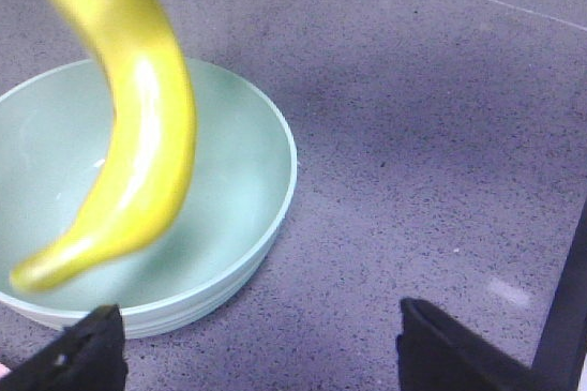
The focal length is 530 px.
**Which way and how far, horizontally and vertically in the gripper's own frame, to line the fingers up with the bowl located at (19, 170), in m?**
left 0.150 and down 0.021

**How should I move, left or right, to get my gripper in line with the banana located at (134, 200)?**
left

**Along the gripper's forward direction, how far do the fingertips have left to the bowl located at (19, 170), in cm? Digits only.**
23.2

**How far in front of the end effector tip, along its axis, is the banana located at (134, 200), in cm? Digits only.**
10.1

